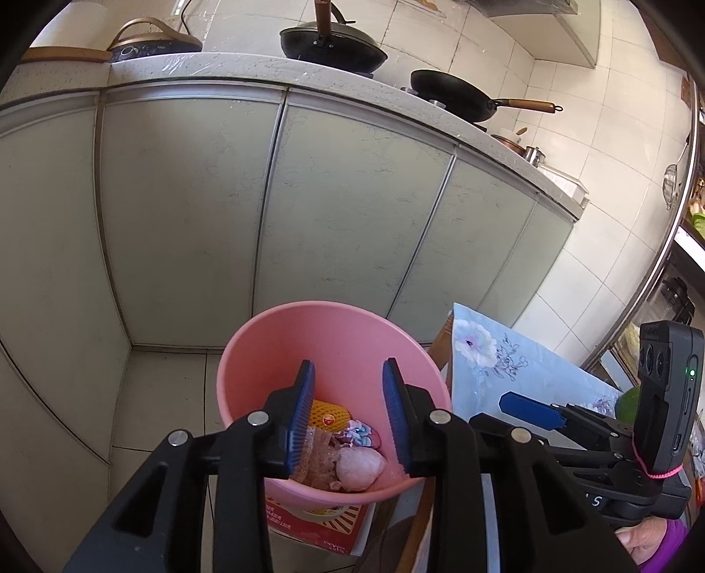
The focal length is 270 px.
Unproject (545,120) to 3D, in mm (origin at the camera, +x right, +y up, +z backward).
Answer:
(965, 882, -863)

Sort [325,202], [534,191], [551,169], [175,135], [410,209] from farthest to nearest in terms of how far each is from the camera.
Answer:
[551,169] > [534,191] > [410,209] > [325,202] > [175,135]

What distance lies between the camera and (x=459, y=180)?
0.584 m

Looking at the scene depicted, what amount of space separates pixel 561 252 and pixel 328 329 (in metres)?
1.137

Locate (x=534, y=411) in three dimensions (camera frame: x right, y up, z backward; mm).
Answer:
(143, -88, -163)

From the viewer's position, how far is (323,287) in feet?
2.223

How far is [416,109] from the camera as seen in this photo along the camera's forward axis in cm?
43.3

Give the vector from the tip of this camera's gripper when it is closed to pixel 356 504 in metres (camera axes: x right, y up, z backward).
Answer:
(0.005, -0.108, -0.020)

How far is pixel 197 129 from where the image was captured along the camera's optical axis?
0.357m

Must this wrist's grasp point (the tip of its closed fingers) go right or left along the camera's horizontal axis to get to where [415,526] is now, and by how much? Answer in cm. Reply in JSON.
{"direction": "right", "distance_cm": 5.2}

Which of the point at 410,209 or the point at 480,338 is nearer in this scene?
the point at 480,338

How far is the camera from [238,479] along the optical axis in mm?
52

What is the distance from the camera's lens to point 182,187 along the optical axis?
415mm

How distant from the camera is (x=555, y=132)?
2.719 feet

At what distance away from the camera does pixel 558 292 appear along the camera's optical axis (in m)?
0.932

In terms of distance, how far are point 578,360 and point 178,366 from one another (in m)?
1.468

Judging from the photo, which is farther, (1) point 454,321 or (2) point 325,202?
(2) point 325,202

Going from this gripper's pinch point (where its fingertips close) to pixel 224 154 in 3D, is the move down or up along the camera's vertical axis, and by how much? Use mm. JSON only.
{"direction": "up", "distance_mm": 298}

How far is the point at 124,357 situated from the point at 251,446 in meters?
0.788

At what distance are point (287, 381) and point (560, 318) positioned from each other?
1154mm

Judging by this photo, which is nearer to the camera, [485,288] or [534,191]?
[534,191]

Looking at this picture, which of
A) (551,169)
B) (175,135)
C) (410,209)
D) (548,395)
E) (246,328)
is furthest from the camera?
(551,169)

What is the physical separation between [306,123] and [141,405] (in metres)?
0.773

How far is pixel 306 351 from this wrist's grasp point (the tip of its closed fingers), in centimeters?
22.0

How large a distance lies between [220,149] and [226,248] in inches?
8.33

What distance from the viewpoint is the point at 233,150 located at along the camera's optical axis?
0.409m

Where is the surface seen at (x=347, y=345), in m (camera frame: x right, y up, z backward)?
(-0.003, -0.059, -0.342)
